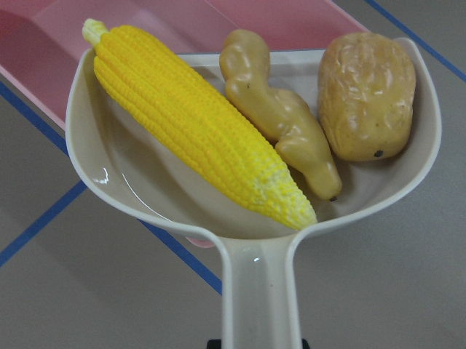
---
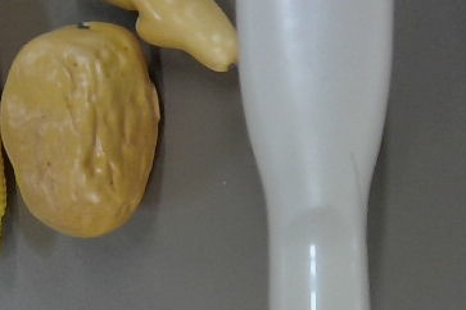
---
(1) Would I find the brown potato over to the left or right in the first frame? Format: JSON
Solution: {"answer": "right"}
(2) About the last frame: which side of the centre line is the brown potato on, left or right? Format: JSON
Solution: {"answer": "left"}
